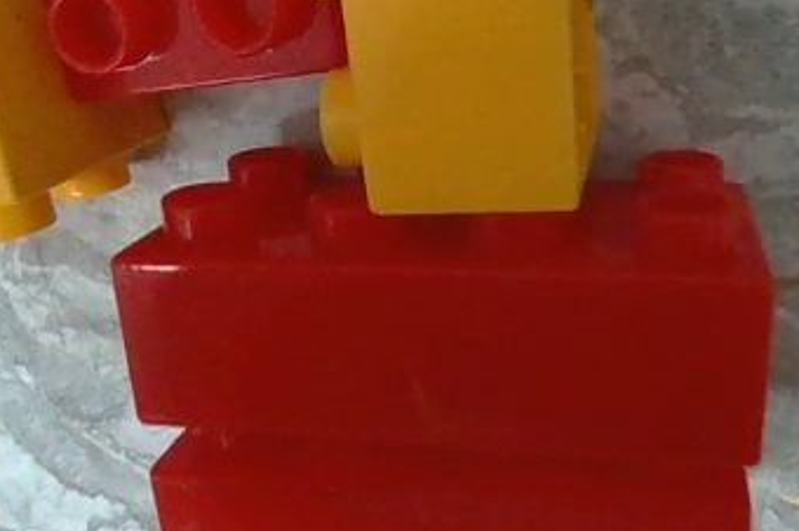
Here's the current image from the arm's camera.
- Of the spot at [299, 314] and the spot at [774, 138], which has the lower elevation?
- the spot at [774, 138]
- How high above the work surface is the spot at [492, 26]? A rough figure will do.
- approximately 31 millimetres
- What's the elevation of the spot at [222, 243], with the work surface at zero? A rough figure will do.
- approximately 28 millimetres
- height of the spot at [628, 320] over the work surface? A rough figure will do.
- approximately 32 millimetres
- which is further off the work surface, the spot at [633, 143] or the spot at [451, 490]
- the spot at [451, 490]
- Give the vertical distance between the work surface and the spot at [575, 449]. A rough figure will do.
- approximately 32 millimetres
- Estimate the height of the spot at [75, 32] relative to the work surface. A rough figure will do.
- approximately 23 millimetres
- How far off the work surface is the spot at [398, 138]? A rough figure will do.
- approximately 31 millimetres
